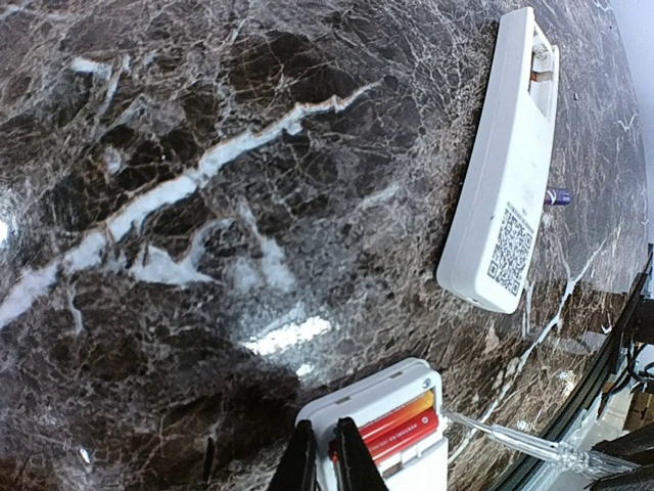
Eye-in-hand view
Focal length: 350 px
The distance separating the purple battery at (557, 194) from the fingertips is 17 cm.
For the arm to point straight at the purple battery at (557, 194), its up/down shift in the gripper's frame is 5 cm up.
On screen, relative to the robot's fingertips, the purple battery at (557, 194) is higher.
